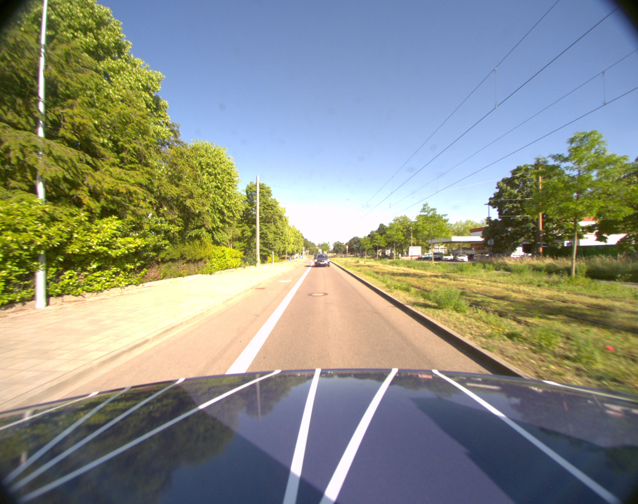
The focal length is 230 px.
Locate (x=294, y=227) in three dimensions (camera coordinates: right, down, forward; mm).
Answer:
(-6874, -6742, 64127)

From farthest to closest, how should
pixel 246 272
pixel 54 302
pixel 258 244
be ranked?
pixel 258 244, pixel 246 272, pixel 54 302

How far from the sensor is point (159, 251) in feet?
33.6

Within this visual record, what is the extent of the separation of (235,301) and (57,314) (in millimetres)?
4473

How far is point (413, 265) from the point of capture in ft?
80.4

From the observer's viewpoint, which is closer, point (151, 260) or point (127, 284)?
point (127, 284)

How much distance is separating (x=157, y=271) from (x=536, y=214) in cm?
1848

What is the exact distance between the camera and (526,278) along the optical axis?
12.3 metres

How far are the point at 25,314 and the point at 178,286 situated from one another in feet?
17.4

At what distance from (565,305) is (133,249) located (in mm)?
14523

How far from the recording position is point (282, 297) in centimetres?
887

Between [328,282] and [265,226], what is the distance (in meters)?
18.5

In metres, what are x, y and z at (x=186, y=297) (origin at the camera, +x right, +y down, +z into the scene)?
(-4.89, 1.69, 8.33)

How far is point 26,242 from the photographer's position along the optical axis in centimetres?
517

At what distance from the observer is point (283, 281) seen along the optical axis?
1394 cm

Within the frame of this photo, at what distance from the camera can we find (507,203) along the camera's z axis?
28.3 m

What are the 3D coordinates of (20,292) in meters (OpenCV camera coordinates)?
(-7.49, 1.03, 5.65)

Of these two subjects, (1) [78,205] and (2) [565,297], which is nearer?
(1) [78,205]

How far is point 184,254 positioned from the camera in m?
12.0

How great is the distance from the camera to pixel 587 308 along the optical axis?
261 inches

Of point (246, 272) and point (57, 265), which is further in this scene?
point (246, 272)

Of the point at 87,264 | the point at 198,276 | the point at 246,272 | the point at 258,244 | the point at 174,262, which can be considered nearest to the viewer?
the point at 87,264

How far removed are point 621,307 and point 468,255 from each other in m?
46.4
